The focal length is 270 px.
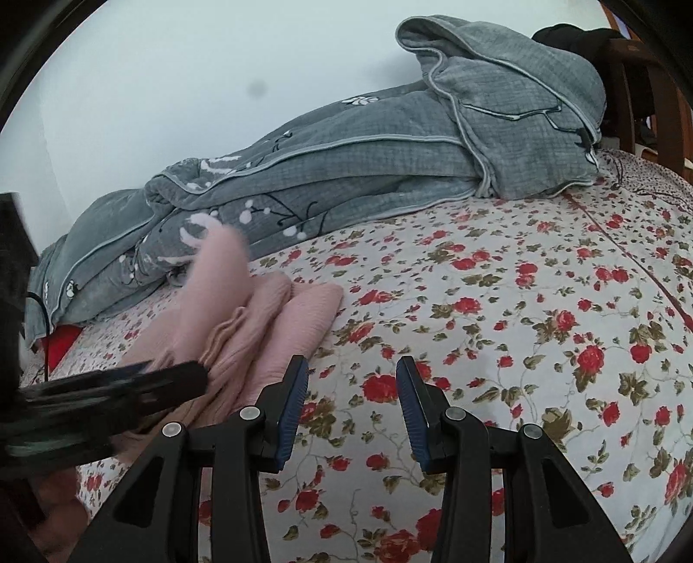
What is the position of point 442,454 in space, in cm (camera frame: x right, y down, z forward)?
(2.7, 4.7, 6.5)

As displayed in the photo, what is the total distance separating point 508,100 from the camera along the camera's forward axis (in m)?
0.249

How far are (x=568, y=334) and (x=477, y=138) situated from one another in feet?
0.967

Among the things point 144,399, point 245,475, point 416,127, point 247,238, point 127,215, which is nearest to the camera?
point 245,475

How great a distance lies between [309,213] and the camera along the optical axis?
39.5 centimetres

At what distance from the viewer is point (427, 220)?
1.113ft

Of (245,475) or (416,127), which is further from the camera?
(416,127)

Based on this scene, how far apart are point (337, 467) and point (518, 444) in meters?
0.090

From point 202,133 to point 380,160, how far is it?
0.609 meters

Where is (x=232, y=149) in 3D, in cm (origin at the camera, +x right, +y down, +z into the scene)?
(-33.7, -41.3, 62.1)

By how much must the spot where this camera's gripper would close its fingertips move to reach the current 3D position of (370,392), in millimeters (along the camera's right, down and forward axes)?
(10, 21, 22)

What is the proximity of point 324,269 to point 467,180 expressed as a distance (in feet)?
0.840

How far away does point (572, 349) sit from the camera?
12.1 cm

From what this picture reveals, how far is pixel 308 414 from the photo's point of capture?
15.4cm

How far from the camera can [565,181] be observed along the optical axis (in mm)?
267

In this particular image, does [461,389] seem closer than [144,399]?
No

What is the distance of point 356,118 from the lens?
34.5 cm

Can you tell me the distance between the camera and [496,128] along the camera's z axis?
0.900 feet

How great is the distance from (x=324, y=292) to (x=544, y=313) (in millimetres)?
182

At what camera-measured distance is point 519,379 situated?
0.125 m

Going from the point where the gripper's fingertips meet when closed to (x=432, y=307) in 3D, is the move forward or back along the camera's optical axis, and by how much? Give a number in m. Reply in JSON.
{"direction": "forward", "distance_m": 0.075}

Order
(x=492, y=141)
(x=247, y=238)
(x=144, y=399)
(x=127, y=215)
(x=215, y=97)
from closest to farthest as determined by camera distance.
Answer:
1. (x=144, y=399)
2. (x=492, y=141)
3. (x=247, y=238)
4. (x=127, y=215)
5. (x=215, y=97)

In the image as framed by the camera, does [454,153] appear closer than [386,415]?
No

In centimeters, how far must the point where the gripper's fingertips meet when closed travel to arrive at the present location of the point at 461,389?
6.3

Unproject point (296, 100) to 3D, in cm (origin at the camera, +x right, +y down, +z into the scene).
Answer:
(-14.7, -51.1, 55.6)

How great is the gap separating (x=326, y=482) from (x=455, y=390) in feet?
0.280

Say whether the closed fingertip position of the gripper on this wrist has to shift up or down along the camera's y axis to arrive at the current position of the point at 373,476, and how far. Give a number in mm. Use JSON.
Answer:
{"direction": "down", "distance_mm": 50}
